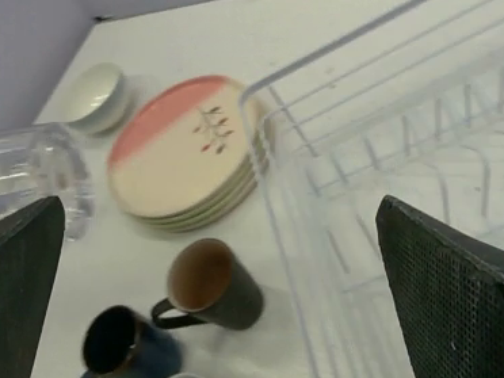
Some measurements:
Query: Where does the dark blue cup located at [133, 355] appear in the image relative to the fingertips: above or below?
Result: Below.
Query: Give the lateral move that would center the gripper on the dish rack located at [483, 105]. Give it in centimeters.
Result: Right: 25.3 cm.
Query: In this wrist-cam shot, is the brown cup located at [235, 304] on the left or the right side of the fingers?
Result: Right.
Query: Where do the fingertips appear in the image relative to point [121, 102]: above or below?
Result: Below.
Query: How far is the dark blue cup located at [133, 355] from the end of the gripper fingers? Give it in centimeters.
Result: 35.3 cm.
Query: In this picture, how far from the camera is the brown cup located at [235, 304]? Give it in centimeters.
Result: 45.5 cm.
